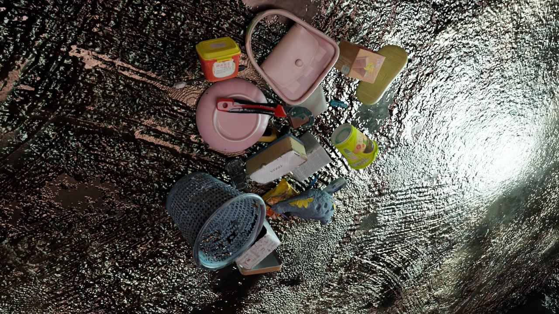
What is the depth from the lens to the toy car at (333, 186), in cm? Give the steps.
Edges: (323, 190), (345, 179)
True size parallel to the image plane ≈ 8.3 cm
Size in the image = √((345 − 323)² + (190 − 179)²) = 25 px
Focal length ≈ 400 px
Depth = focal length × true size / size in the image = 400 × 8.3 / 25 = 132.8 cm
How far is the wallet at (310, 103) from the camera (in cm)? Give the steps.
Edges: (291, 126), (324, 95)
True size parallel to the image plane ≈ 12.6 cm
Size in the image = √((324 − 291)² + (126 − 95)²) = 45 px
Depth = focal length × true size / size in the image = 400 × 12.6 / 45 = 112.0 cm
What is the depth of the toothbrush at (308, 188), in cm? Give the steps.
Edges: (318, 175), (285, 216)
True size parallel to the image plane ≈ 17.3 cm
Size in the image = √((318 − 285)² + (216 − 175)²) = 53 px
Depth = focal length × true size / size in the image = 400 × 17.3 / 53 = 130.6 cm
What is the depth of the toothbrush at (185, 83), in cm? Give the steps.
Edges: (173, 87), (245, 66)
True size parallel to the image plane ≈ 17.9 cm
Size in the image = √((245 − 173)² + (87 − 66)²) = 75 px
Depth = focal length × true size / size in the image = 400 × 17.9 / 75 = 95.5 cm
